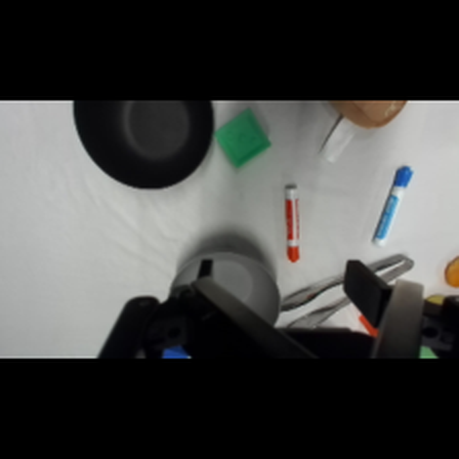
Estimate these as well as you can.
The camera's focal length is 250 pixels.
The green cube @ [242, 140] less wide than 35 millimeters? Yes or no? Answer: No.
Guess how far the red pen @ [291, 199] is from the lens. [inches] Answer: 15.3 inches.
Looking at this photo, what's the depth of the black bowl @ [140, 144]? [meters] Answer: Close to 0.377 meters.
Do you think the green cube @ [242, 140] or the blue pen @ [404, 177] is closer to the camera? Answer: The green cube is nearer.
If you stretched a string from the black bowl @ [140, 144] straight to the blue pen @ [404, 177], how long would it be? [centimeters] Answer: Best guess: 40.4 centimeters.
